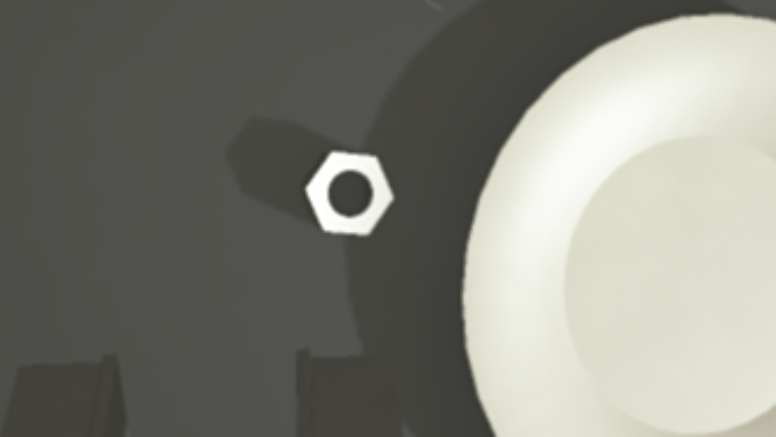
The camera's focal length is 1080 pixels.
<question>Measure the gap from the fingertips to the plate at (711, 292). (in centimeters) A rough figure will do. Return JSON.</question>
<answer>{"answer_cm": 21}</answer>
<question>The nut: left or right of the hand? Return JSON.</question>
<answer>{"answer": "right"}</answer>
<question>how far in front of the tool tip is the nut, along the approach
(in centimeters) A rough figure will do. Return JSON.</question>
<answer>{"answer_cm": 13}</answer>
